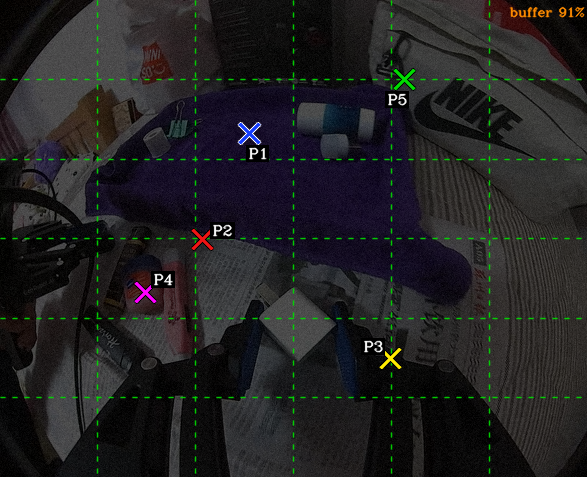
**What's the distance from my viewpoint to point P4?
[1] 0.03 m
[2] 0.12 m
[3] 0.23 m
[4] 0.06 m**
2

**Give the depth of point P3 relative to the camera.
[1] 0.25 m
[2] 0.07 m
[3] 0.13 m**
2

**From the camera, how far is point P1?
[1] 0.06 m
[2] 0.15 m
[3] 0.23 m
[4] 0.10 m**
3

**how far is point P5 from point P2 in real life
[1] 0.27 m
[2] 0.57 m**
1

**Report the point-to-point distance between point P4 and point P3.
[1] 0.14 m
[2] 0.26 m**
1

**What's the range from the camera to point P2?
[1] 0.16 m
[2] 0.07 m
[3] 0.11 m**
1

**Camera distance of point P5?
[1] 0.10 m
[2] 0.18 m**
2

